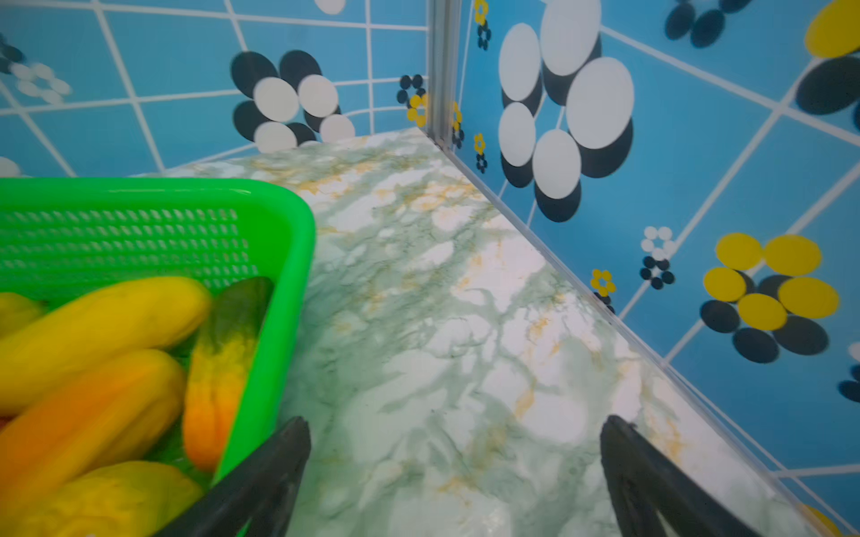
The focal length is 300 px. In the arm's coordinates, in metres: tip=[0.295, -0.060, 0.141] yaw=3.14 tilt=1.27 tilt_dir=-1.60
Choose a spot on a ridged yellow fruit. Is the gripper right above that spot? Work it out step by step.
Ridged yellow fruit: at (100, 422)
Spot straight below the gripper: (436, 507)
Offset right in the picture ≈ -0.174 m
Offset up in the picture ≈ 0.025 m
Picture right, in the arm's axes = (cos(yaw), sin(yaw)) = (cos(3.14), sin(3.14)) = (-1.000, 0.002)
Picture up, in the arm's axes = (-sin(yaw), cos(yaw)) = (-0.002, -1.000)
Move = offset right × picture right + offset up × picture up = -0.174 × (-1.000, 0.002) + 0.025 × (-0.002, -1.000) = (0.174, -0.025) m
Target = tip + move = (0.295, -0.060) + (0.174, -0.025) = (0.469, -0.085) m
Length of the move = √(0.174² + (-0.025)²) = 0.176 m
Lined up (within 0.02 m)? 0.176 ≥ 0.02, so no
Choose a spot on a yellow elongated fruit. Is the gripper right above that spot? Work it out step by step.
Yellow elongated fruit: at (225, 347)
Spot straight below the gripper: (436, 507)
Offset right in the picture ≈ -0.136 m
Offset up in the picture ≈ 0.067 m
Picture right, in the arm's axes = (cos(yaw), sin(yaw)) = (cos(3.14), sin(3.14)) = (-1.000, 0.002)
Picture up, in the arm's axes = (-sin(yaw), cos(yaw)) = (-0.002, -1.000)
Move = offset right × picture right + offset up × picture up = -0.136 × (-1.000, 0.002) + 0.067 × (-0.002, -1.000) = (0.136, -0.067) m
Target = tip + move = (0.295, -0.060) + (0.136, -0.067) = (0.431, -0.127) m
Length of the move = √(0.136² + (-0.067)²) = 0.152 m
Lined up (within 0.02 m)? 0.152 ≥ 0.02, so no
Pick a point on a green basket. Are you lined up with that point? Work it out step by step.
Green basket: at (159, 236)
Spot straight below the gripper: (436, 507)
Offset right in the picture ≈ -0.215 m
Offset up in the picture ≈ 0.143 m
Picture right, in the arm's axes = (cos(yaw), sin(yaw)) = (cos(3.14), sin(3.14)) = (-1.000, 0.002)
Picture up, in the arm's axes = (-sin(yaw), cos(yaw)) = (-0.002, -1.000)
Move = offset right × picture right + offset up × picture up = -0.215 × (-1.000, 0.002) + 0.143 × (-0.002, -1.000) = (0.215, -0.143) m
Target = tip + move = (0.295, -0.060) + (0.215, -0.143) = (0.510, -0.203) m
Length of the move = √(0.215² + (-0.143)²) = 0.258 m
Lined up (within 0.02 m)? 0.258 ≥ 0.02, so no
